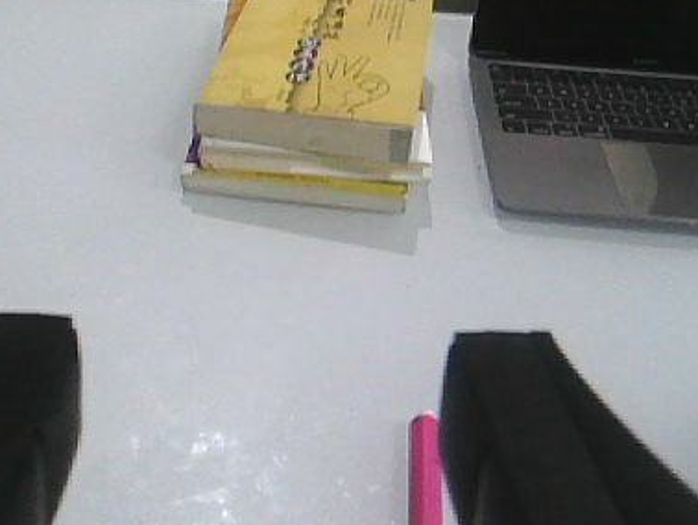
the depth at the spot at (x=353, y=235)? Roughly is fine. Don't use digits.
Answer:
twenty-four inches
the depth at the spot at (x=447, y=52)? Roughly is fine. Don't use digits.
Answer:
thirty-one inches
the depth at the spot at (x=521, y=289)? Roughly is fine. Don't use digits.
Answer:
twenty-three inches
